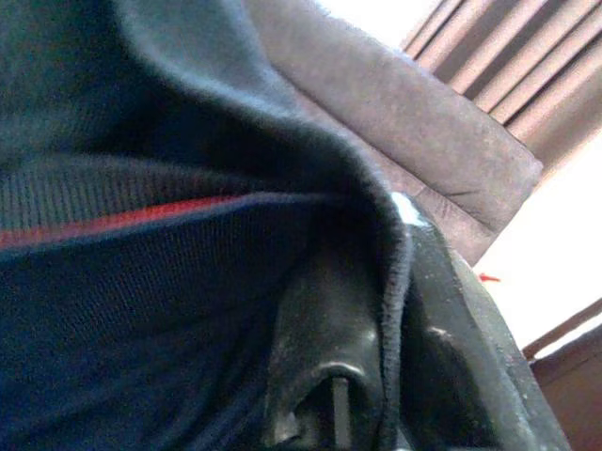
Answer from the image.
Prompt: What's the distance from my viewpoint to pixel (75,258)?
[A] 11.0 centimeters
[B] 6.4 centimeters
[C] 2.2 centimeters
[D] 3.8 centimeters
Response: B

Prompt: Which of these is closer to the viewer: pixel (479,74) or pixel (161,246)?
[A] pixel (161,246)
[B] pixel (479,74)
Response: A

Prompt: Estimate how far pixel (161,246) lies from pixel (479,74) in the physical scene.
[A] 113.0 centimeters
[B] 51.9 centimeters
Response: A

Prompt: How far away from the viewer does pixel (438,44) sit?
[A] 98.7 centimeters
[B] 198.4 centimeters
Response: A

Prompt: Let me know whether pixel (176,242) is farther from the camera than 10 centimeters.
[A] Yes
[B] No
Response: B

